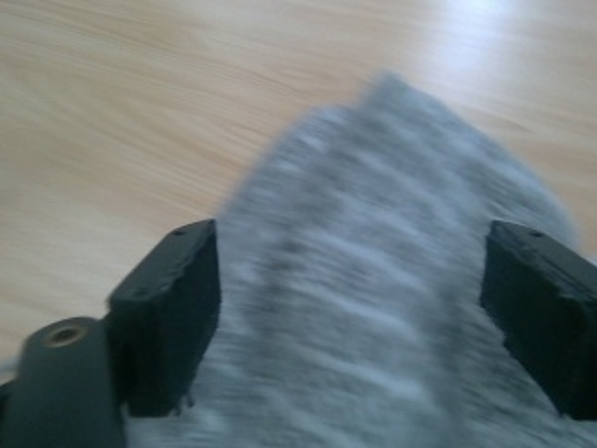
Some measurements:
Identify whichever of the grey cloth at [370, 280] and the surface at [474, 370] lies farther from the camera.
The grey cloth at [370, 280].

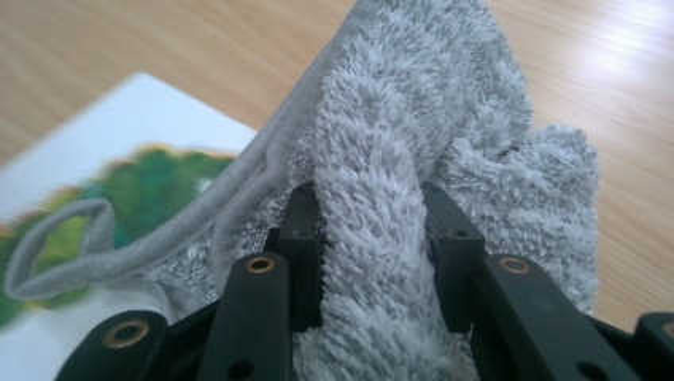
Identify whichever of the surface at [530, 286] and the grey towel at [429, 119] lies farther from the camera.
The grey towel at [429, 119].

